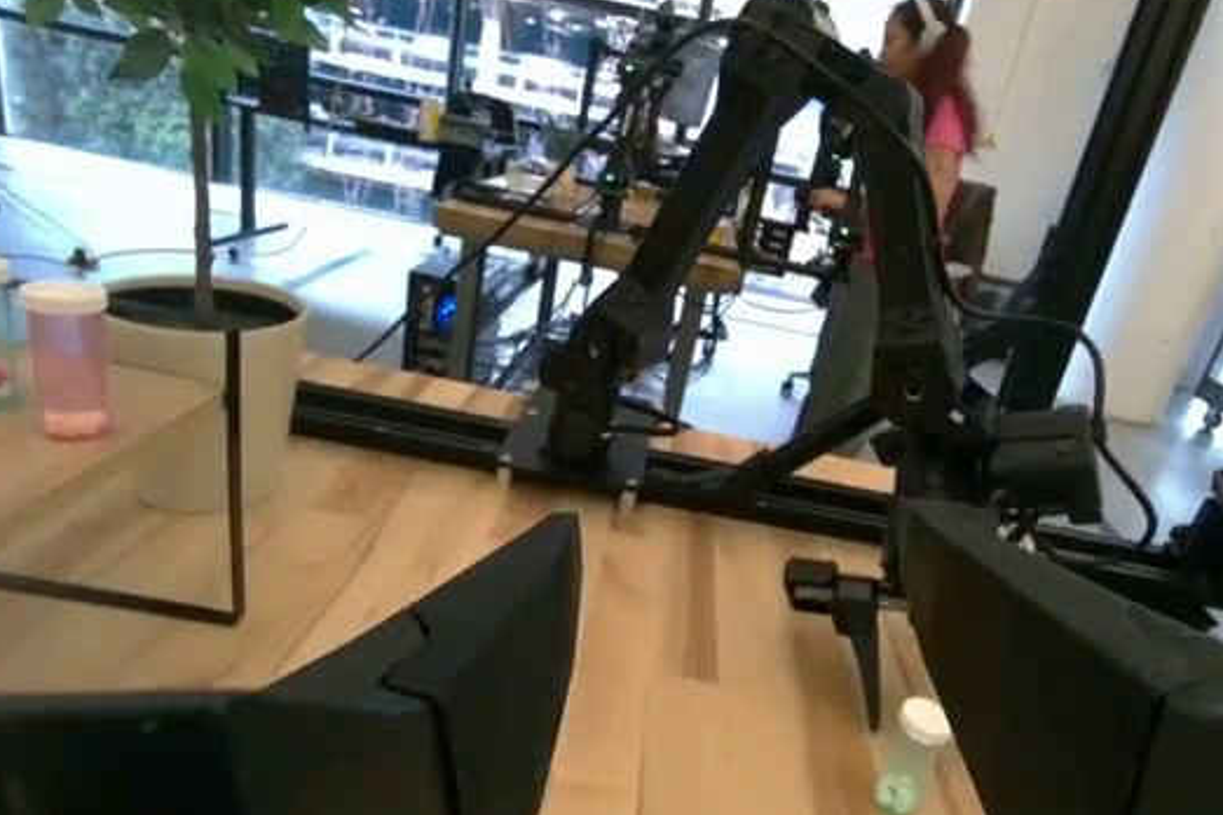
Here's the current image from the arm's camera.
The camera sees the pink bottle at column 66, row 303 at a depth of 29 cm.
